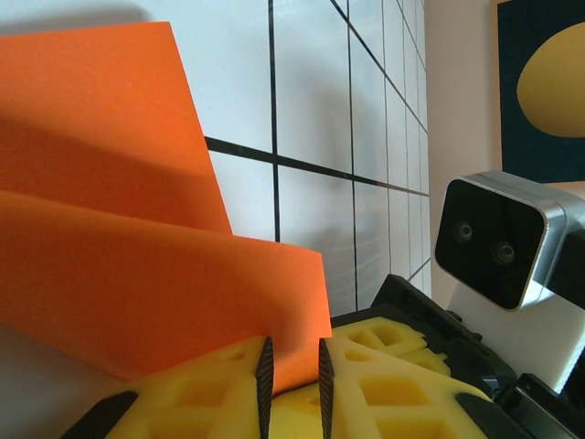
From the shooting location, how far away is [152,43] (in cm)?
8.3

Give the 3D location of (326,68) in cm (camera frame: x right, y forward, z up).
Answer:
(2.0, 19.8, 8.4)

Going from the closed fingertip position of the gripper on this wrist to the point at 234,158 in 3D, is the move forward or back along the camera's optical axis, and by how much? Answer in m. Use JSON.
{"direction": "forward", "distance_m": 0.027}

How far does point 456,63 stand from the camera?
625 millimetres

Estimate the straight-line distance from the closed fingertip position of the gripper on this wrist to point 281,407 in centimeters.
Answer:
2.3

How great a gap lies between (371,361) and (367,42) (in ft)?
0.858

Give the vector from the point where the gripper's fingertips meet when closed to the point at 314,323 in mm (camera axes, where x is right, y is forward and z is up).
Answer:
(5, 7, 6)

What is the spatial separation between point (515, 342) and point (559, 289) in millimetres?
32

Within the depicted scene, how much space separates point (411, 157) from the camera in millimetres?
441

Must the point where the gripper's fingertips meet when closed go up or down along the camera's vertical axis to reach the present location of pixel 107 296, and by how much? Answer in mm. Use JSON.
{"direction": "up", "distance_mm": 20}

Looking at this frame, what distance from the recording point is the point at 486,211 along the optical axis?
131mm

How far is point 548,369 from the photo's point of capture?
134 millimetres

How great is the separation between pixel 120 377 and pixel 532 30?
0.752 m

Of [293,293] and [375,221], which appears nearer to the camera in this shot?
[293,293]

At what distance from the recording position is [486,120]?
609 millimetres

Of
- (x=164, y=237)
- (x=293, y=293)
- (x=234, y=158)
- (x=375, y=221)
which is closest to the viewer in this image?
(x=164, y=237)

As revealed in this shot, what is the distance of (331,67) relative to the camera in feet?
0.667

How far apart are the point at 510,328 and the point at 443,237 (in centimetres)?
4.5

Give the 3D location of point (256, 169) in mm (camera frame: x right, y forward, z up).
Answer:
(-13, 133, 19)

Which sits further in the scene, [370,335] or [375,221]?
[375,221]

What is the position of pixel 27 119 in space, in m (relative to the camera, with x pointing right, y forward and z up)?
(-0.046, 0.063, 0.018)

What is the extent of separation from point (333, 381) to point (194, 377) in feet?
0.090

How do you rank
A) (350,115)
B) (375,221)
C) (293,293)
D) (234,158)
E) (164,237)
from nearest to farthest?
1. (164,237)
2. (293,293)
3. (234,158)
4. (350,115)
5. (375,221)

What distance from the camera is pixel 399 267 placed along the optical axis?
361mm

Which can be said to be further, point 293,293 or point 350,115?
point 350,115

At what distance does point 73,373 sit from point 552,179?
2.268ft

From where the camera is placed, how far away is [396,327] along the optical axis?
0.467 ft
